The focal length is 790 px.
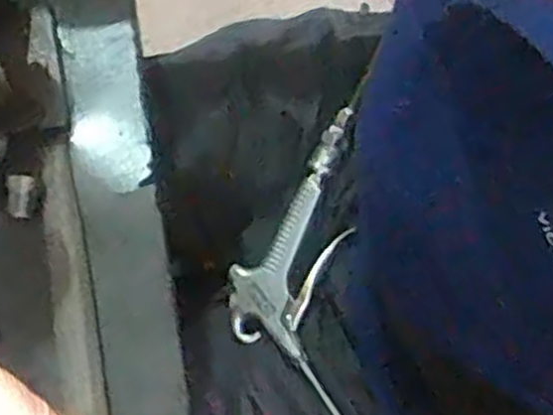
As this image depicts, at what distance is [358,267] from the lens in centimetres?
54.5

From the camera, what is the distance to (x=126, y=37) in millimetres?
509

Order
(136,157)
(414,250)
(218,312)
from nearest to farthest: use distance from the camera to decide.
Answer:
(136,157) → (414,250) → (218,312)

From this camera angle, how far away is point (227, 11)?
4.042 ft

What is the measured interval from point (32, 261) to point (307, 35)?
0.267 m

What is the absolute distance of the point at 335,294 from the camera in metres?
0.550

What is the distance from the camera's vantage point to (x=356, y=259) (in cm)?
54.7

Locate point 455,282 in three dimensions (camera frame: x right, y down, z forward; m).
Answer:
(0.116, 0.049, 0.509)

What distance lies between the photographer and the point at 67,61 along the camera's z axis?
0.500 metres

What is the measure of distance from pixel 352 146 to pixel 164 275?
17.1 centimetres

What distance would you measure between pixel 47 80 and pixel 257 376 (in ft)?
0.807

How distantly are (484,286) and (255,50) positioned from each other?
24.5cm

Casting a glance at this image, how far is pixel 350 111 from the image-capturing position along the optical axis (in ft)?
1.861

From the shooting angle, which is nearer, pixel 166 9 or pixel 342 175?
pixel 342 175

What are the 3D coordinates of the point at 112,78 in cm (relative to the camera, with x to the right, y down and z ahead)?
(-10.2, -8.0, 50.0)

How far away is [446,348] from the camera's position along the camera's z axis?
1.647 feet

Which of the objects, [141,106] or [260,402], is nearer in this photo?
[141,106]

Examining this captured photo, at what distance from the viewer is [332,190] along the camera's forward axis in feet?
1.844

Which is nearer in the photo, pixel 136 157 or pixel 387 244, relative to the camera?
pixel 136 157

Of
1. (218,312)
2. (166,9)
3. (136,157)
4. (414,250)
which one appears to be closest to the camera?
(136,157)

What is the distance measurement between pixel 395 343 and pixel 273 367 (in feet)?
0.309

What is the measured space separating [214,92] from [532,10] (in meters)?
0.379

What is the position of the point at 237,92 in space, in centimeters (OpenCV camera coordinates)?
(-2.8, -8.4, 57.8)
